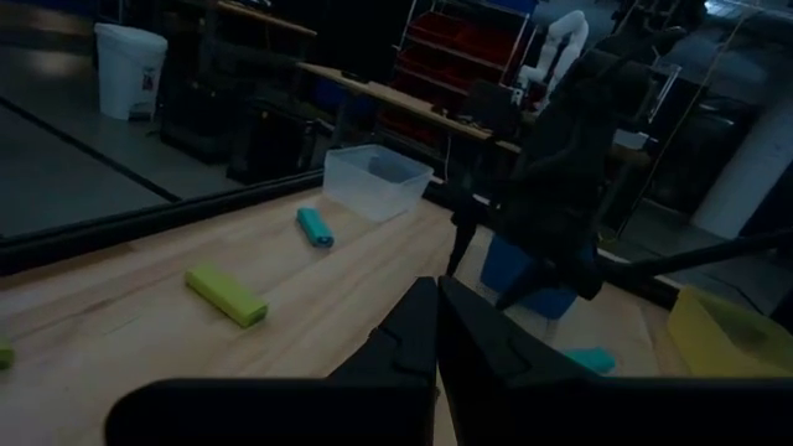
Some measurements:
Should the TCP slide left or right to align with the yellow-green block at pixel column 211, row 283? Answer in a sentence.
Pretty sure it's left.
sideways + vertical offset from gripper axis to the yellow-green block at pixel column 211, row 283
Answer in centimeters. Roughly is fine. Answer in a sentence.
You'd move 17 cm to the left and 10 cm down.
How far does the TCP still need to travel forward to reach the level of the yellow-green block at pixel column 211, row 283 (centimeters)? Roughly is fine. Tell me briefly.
Approximately 20 cm.
